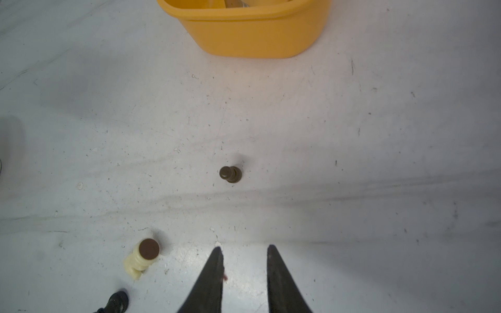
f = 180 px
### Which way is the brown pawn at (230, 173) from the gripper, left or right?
Left for the brown pawn at (230, 173).

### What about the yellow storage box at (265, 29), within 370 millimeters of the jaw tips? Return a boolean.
true

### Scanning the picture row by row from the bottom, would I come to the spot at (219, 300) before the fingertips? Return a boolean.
True.

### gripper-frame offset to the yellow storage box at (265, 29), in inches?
It's 0.6 inches to the right, 4.3 inches up and 4.1 inches forward.

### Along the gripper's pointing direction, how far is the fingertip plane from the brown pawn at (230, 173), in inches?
2.6 inches.

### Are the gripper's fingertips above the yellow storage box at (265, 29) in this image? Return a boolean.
False.

